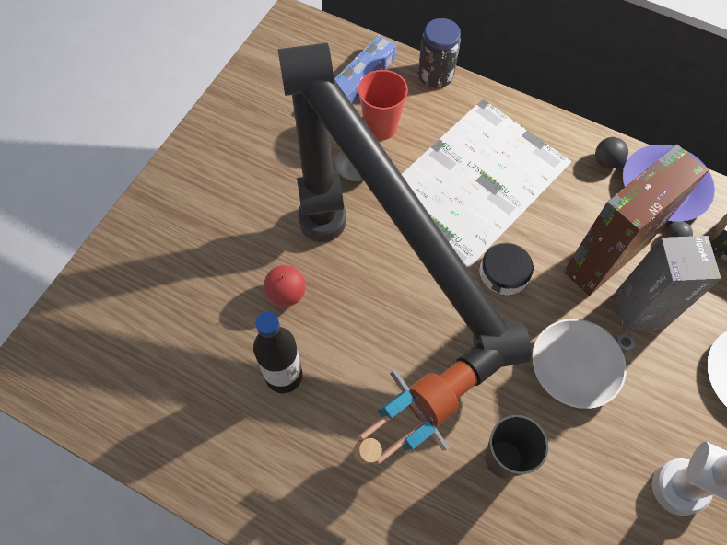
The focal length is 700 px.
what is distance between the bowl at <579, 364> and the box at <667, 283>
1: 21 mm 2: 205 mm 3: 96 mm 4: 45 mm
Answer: 2: 205 mm
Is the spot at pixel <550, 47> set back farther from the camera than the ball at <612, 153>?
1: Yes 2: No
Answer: 1: Yes
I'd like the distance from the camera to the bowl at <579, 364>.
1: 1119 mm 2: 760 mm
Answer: 1: 1119 mm
